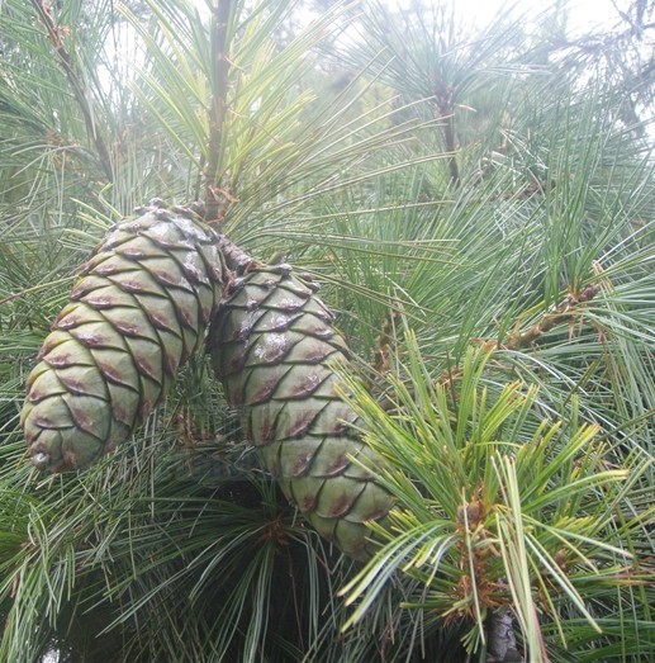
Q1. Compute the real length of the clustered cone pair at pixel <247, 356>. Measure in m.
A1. 0.176 m.

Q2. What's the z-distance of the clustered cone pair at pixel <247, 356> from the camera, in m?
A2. 0.582 m.

